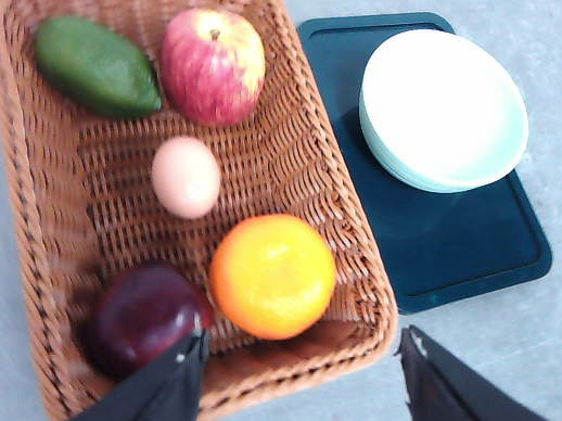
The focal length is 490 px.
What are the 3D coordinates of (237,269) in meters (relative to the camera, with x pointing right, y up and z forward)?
(-0.025, -0.034, 0.285)

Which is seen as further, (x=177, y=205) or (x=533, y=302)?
(x=533, y=302)

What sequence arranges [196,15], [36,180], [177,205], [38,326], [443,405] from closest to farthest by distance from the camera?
[443,405], [38,326], [36,180], [177,205], [196,15]

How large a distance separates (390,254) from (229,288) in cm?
15.1

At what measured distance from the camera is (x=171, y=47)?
324 millimetres

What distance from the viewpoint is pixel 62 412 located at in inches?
9.56

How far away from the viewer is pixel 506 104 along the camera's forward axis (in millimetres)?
405

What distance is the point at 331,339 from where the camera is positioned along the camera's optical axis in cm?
30.6

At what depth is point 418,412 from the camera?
109mm

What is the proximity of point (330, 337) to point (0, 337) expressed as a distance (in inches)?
7.89

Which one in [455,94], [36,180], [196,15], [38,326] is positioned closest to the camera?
[38,326]

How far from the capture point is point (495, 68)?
40.8 cm

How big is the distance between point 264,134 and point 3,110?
0.561ft

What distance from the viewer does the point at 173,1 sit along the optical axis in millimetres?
370

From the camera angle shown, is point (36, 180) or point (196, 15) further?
point (196, 15)

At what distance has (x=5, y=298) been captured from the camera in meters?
0.317

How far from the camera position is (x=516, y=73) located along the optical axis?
493mm

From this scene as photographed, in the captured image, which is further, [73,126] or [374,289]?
[73,126]

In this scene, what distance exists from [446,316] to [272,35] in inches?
9.93

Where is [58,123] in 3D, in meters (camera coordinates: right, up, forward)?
(-0.147, 0.057, 0.338)

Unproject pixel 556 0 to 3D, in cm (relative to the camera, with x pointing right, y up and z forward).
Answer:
(31.0, 23.7, 54.9)

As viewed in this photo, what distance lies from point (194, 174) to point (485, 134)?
24.9 centimetres

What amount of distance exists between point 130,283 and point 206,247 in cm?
8.3
